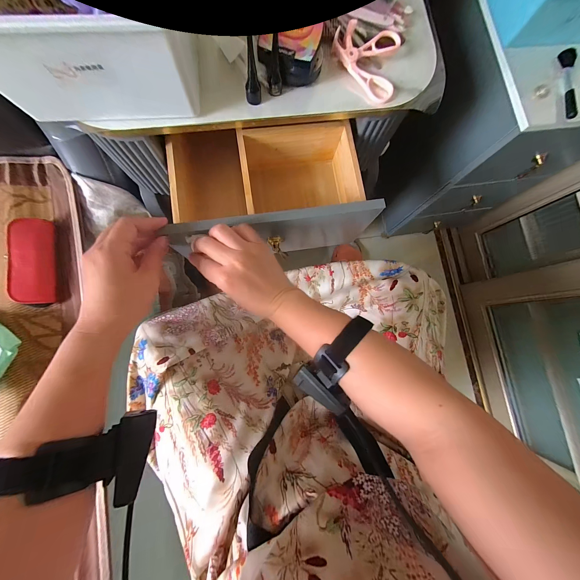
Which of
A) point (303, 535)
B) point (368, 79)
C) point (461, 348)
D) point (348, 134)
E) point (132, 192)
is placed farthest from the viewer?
point (461, 348)

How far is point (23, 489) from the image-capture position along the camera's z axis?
0.166m

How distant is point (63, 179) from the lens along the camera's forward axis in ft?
1.421

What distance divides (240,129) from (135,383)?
1.400 ft

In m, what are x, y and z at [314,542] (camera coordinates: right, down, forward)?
(0.023, 0.235, 0.227)

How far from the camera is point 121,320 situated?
232 millimetres

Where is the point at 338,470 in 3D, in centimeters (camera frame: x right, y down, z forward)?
(5.9, 21.9, 29.7)

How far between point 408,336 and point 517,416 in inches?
30.16

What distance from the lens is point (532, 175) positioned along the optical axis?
0.749 metres

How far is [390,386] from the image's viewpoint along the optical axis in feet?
0.718

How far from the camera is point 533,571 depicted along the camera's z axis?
5.18 inches

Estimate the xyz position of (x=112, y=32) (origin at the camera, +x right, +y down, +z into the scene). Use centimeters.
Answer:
(-14.7, -21.3, 20.2)

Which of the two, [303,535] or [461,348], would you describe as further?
[461,348]

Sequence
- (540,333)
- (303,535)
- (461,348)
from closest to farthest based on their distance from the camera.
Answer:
(303,535) → (540,333) → (461,348)

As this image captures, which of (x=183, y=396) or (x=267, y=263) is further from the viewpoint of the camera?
(x=183, y=396)

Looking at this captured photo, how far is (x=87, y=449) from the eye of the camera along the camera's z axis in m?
0.197

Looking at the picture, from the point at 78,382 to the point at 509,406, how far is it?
3.808 feet

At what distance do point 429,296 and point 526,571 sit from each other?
14.34 inches

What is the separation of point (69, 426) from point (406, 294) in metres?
0.471

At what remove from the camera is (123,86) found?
24.4cm

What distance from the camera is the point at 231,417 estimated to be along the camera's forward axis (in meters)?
0.390

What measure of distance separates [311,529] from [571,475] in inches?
36.00
